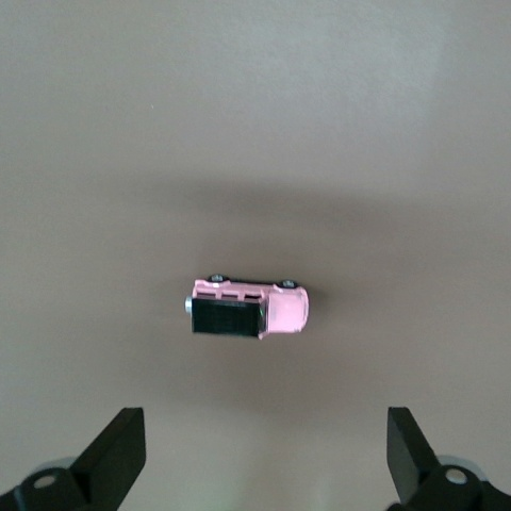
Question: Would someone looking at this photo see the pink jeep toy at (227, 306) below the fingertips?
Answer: No

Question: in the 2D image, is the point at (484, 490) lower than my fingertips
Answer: Yes

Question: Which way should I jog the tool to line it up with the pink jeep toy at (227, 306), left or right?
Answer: Left

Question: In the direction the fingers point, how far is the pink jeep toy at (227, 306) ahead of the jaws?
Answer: 26.1 cm

